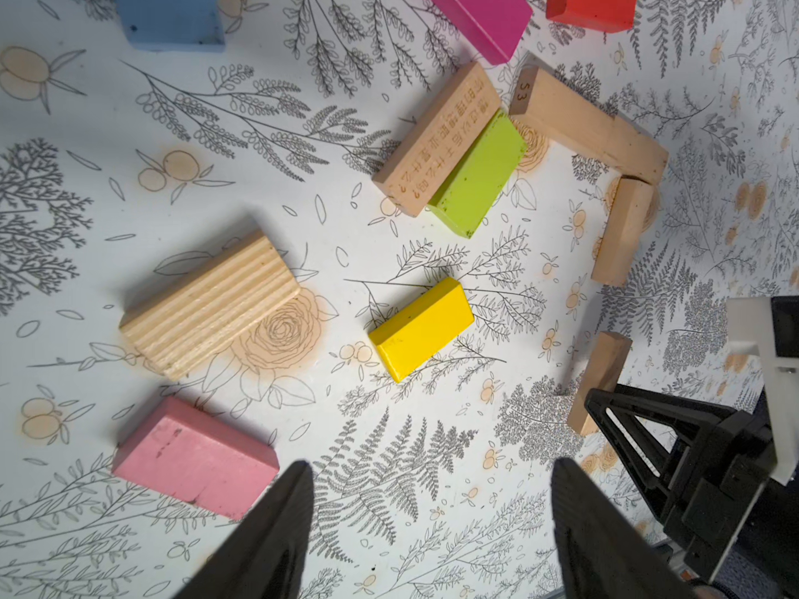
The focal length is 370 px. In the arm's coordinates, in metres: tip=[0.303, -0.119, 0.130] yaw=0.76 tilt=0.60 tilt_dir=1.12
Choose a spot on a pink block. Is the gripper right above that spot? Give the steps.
Pink block: pixel (195, 465)
Spot straight below the gripper: (306, 319)
Error right in the picture: about -0.055 m
Error up in the picture: about -0.047 m
Picture right, in the arm's axes = (cos(yaw), sin(yaw)) = (cos(0.76), sin(0.76)) = (0.725, 0.689)
Picture up, in the arm's axes = (-sin(yaw), cos(yaw)) = (-0.689, 0.725)
Move = error right * picture right + error up * picture up = -0.055 * (0.725, 0.689) + (-0.047) * (-0.689, 0.725) = (-0.007, -0.072) m
New position = tip + move = (0.303, -0.119) + (-0.007, -0.072) = (0.296, -0.191) m
Distance to move = sqrt((-0.007)^2 + (-0.072)^2) = 0.072 m
Lined up (within 0.02 m)? 0.072 >= 0.02, so no
